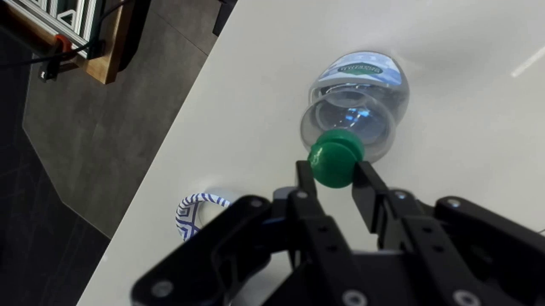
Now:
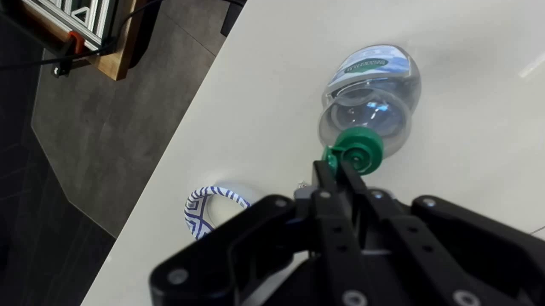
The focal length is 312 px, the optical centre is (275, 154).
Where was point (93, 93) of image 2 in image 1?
[85, 93]
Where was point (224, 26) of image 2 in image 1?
[216, 25]
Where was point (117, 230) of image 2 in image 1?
[112, 231]
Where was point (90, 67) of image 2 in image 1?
[78, 70]
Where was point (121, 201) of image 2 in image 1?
[115, 201]
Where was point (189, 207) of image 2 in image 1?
[180, 214]
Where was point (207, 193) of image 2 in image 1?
[198, 199]
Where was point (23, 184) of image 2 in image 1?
[15, 186]
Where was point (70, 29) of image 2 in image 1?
[56, 32]
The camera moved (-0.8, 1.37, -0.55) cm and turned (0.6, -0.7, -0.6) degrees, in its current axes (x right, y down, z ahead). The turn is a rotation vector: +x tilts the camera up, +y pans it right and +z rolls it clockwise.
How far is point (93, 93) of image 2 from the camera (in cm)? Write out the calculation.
Same point in image 1: (85, 93)
Lens distortion: small
Corrected for the turn = (85, 93) rotated by (-0.6, 0.7, 0.6) degrees = (91, 95)
Shift in x = 91 - 93 = -2 px, too small to triangulate
Depth ≈ 176.3 cm
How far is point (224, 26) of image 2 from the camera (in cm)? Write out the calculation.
Same point in image 1: (216, 25)
Lens distortion: small
Corrected for the turn = (216, 25) rotated by (-0.6, 0.7, 0.6) degrees = (222, 29)
Shift in y = 29 - 26 = 3 px, too small to triangulate
Depth ≈ 122.5 cm
